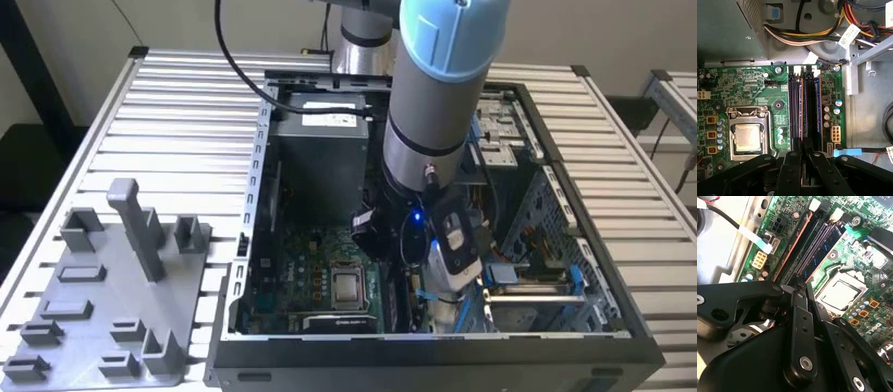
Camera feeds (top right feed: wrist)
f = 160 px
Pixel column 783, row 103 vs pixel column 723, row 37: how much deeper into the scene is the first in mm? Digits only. 70
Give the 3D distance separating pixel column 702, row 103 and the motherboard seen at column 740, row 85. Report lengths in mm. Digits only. 53
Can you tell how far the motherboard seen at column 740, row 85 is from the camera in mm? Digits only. 197
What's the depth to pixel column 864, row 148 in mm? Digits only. 194
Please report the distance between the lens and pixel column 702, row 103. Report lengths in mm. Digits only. 196
